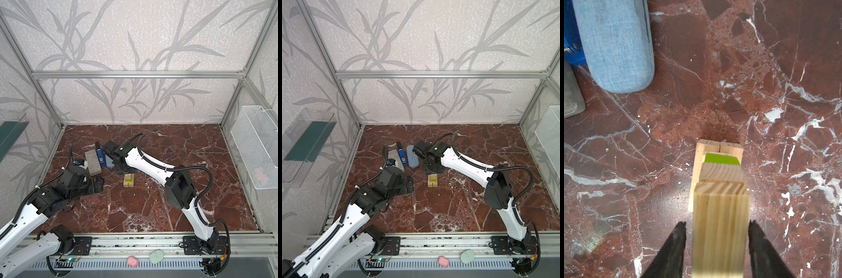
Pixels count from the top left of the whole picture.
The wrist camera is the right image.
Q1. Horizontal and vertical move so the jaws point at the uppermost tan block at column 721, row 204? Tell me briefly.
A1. Just 4 mm right and 25 mm up.

